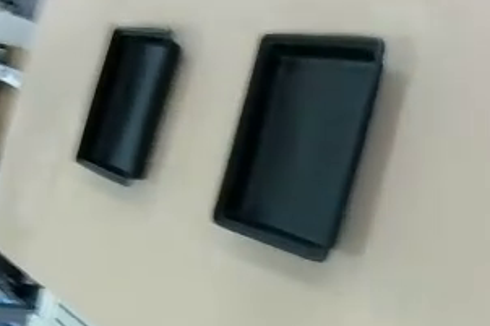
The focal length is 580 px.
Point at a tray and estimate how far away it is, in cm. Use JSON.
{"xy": [312, 93], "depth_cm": 51.6}
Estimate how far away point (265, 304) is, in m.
0.53
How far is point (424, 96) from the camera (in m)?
0.43
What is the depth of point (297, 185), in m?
0.52
